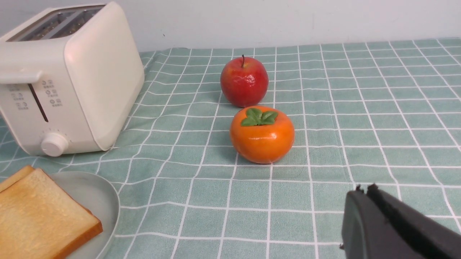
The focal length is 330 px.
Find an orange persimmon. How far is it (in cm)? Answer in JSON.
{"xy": [261, 130], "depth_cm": 39.9}
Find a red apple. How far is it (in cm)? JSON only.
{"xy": [244, 74], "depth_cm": 50.9}
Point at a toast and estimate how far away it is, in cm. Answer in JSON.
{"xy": [48, 225], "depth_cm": 33.3}
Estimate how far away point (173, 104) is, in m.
0.59
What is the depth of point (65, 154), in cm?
48.2
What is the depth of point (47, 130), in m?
0.43
